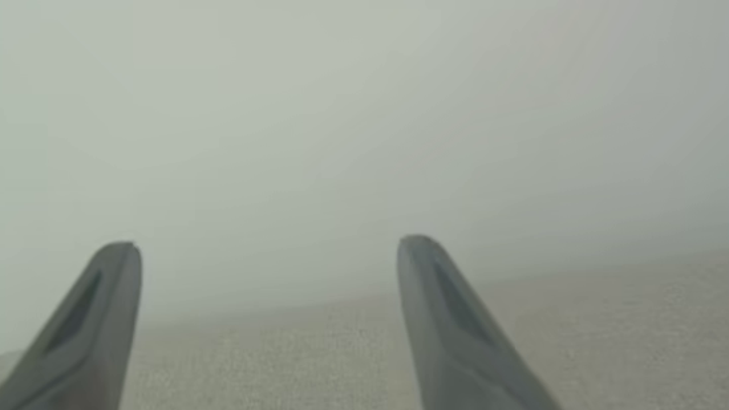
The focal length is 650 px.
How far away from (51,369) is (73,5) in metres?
0.545

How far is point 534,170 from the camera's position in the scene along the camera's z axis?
61.7cm

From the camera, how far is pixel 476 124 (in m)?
0.597

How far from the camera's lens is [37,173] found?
59.7 cm

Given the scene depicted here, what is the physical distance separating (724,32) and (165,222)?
0.527 m

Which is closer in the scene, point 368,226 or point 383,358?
point 383,358

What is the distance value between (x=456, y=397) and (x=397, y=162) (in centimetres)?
53.2

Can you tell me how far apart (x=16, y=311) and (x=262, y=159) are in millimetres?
320

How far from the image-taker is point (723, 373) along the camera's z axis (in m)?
0.337

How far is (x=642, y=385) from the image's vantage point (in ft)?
1.104

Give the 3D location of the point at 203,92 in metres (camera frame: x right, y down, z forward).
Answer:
(-0.144, -0.102, 0.574)

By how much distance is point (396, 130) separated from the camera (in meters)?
0.595

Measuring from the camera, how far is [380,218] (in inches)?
24.75

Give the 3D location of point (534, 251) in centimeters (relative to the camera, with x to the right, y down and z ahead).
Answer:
(16.3, 4.5, 64.7)

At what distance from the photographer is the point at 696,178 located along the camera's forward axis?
62.6cm

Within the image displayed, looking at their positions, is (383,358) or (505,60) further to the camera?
(505,60)

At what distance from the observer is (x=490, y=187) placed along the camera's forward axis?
24.45 inches

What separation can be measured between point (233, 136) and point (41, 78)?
0.180 metres

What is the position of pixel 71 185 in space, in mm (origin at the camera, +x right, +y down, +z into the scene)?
(-283, -20, 603)

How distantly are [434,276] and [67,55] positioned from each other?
55.4cm
